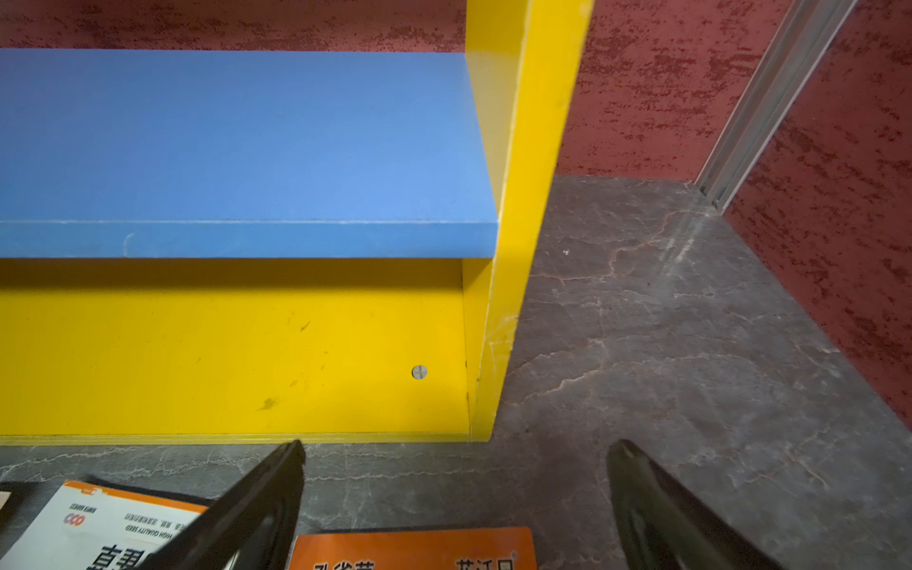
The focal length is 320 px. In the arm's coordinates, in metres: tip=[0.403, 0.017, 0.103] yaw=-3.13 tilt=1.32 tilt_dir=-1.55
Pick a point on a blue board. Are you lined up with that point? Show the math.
Blue board: pixel (166, 153)
Spot straight below the gripper: (452, 540)
Offset right in the picture ≈ -0.106 m
Offset up in the picture ≈ 0.077 m
Picture right, in the arm's axes = (cos(yaw), sin(yaw)) = (cos(-3.13), sin(-3.13)) = (-1.000, -0.012)
Picture up, in the arm's axes = (-sin(yaw), cos(yaw)) = (0.012, -1.000)
Move = offset right · picture right + offset up · picture up = -0.106 · (-1.000, -0.012) + 0.077 · (0.012, -1.000) = (0.107, -0.076) m
New position = tip + move = (0.403, 0.017) + (0.107, -0.076) = (0.510, -0.059) m
Distance to move = √(0.107² + (-0.076)²) = 0.131 m
Lined up (within 0.02 m)? 0.131 ≥ 0.02, so no
